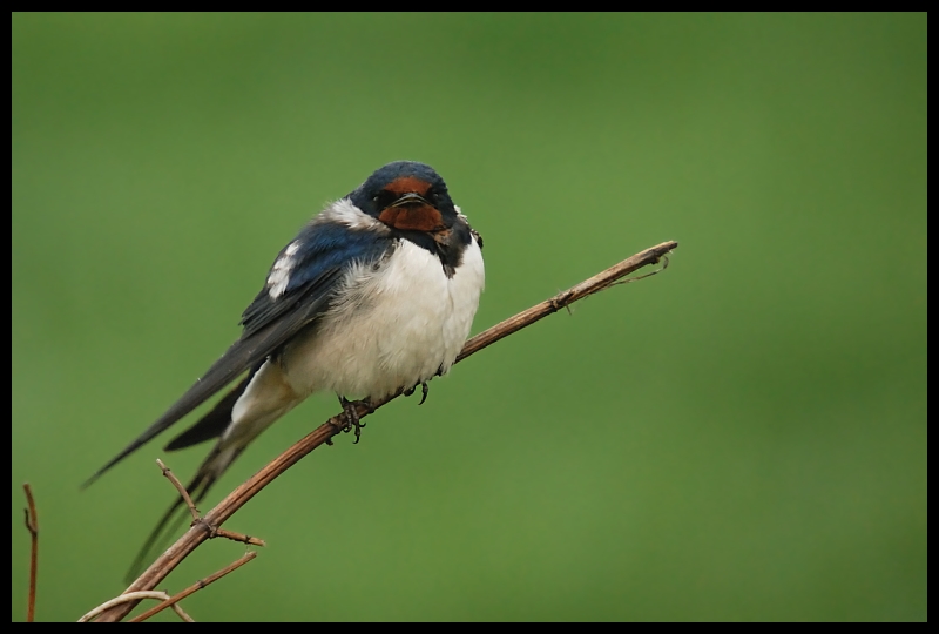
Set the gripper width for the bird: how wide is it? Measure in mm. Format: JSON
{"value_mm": 57}

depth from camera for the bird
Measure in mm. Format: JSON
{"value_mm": 428}

